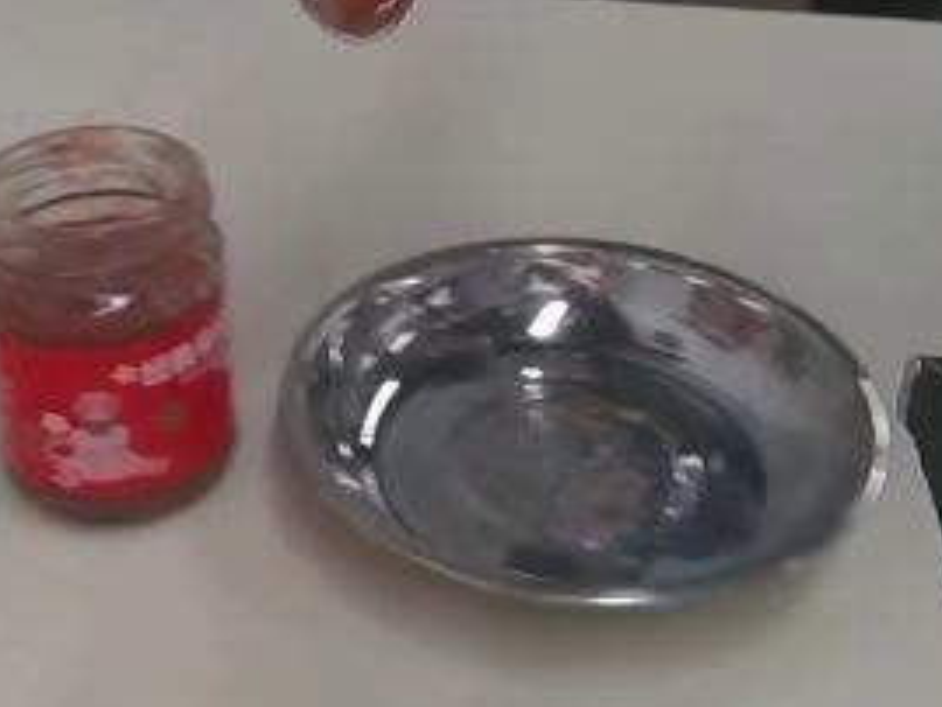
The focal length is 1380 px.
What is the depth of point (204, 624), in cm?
29.9
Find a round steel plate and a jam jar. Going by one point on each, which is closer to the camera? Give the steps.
Round steel plate: pixel (586, 425), depth ~ 34.2 cm
Jam jar: pixel (96, 239), depth ~ 28.6 cm
Comparison: 28.6 < 34.2
Closer to the camera: jam jar
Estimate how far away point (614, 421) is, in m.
0.343
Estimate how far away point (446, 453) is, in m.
0.333
